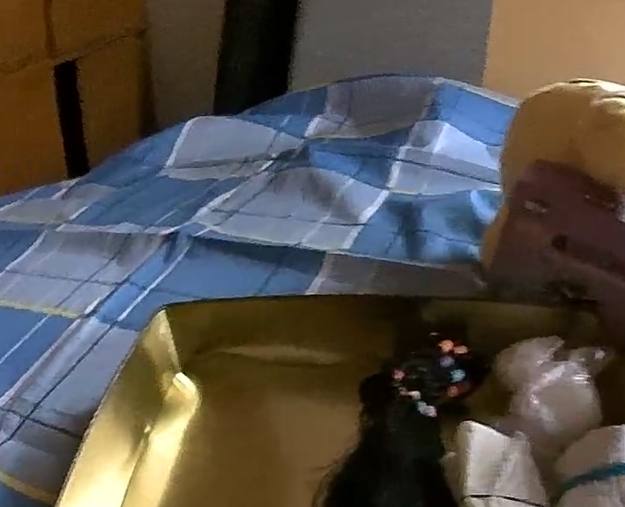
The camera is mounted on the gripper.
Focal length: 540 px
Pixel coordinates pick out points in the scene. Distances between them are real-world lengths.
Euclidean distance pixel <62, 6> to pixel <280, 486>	46.6 in.
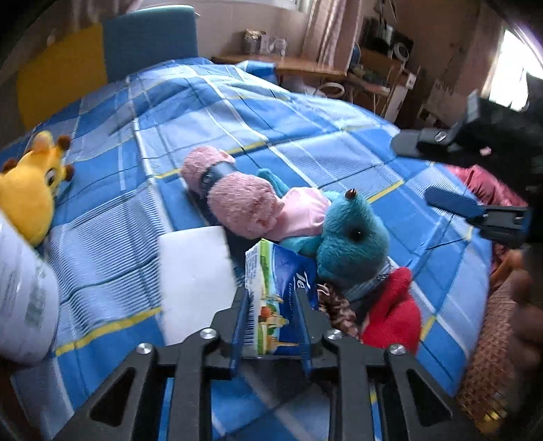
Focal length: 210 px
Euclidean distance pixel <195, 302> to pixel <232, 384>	2.5 in.
